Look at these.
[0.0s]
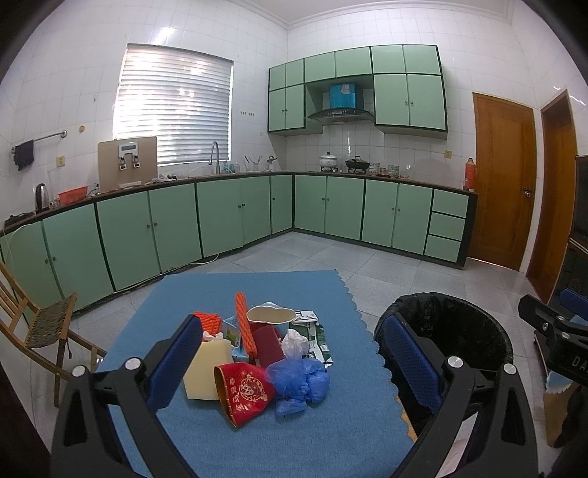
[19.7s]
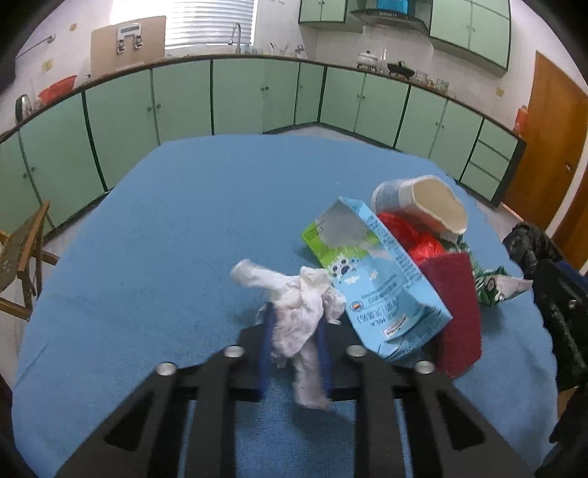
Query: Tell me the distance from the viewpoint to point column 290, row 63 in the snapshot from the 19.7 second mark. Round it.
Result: 5 feet.
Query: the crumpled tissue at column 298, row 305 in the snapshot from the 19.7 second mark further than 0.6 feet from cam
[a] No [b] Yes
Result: a
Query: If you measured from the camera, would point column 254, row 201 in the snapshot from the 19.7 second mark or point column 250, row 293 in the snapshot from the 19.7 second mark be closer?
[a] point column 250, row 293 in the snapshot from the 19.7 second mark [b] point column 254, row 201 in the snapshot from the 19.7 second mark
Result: a
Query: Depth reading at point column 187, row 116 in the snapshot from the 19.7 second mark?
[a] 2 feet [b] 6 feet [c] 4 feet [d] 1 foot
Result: c
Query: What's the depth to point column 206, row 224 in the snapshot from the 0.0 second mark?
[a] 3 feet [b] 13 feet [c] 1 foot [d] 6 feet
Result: d
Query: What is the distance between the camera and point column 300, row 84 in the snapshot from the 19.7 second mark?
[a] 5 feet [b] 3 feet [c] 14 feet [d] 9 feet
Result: a
